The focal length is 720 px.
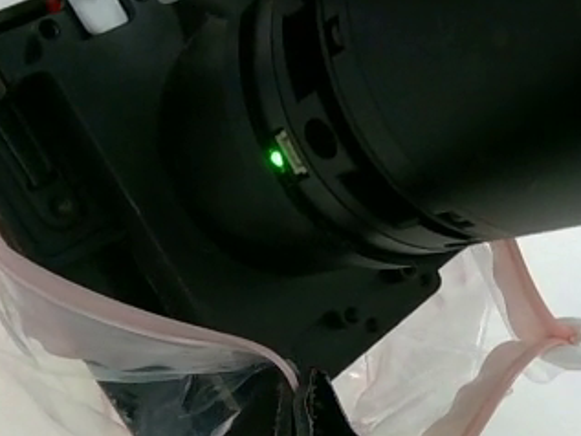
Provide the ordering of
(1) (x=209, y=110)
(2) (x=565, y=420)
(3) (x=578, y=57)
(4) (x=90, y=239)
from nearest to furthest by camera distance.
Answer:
1. (3) (x=578, y=57)
2. (1) (x=209, y=110)
3. (4) (x=90, y=239)
4. (2) (x=565, y=420)

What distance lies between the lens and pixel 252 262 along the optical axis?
0.463 ft

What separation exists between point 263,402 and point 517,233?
0.053 meters

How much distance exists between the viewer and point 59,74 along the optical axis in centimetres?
13.4

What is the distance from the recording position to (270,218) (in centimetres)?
12.2

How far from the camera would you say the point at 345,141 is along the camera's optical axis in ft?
0.324

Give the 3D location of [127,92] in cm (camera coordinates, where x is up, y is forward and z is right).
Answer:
(2.3, 13.8, -3.1)

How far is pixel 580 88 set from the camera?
68mm

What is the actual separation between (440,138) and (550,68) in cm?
1.7

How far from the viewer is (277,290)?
0.483ft

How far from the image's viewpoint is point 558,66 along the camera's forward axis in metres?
0.069

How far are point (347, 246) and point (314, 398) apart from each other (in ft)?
0.097

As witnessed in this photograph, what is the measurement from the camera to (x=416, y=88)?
0.274ft

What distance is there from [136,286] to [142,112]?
1.48 inches

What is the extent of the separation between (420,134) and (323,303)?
0.239ft

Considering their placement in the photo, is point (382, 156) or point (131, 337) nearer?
point (382, 156)

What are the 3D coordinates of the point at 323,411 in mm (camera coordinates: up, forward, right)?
(-32, 117, 5)

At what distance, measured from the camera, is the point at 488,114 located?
7.7 centimetres

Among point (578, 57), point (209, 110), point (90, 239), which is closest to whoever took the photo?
point (578, 57)

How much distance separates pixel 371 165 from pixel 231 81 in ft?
0.102

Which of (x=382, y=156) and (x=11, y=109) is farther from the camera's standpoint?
(x=11, y=109)

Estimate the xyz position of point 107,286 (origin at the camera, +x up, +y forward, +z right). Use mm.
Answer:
(-14, 149, -38)

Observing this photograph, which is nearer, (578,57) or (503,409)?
(578,57)
